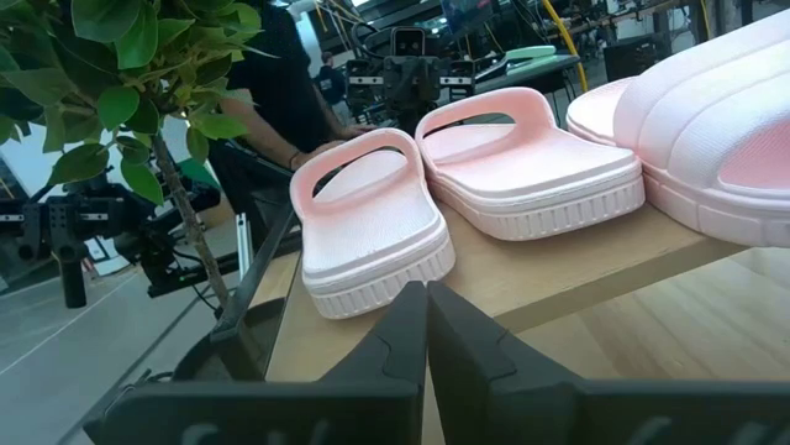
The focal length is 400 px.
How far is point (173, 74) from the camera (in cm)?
23.0
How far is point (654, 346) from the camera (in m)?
0.29
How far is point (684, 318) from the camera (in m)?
0.31
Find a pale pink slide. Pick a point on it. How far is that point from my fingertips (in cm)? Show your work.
Where the fingertips would meet: at (430, 293), depth ≈ 10.9 cm
Pale pink slide: at (377, 246), depth ≈ 18.3 cm
Ahead = object depth - fingertip depth = 18.3 - 10.9 = 7.4 cm
Right of the fingertips ≈ -1.7 cm
Down from the fingertips ≈ -0.9 cm
Total distance = √(ahead² + right² + down²) = √(7.4² + (-1.7)² + (-0.9)²) = 7.6 cm
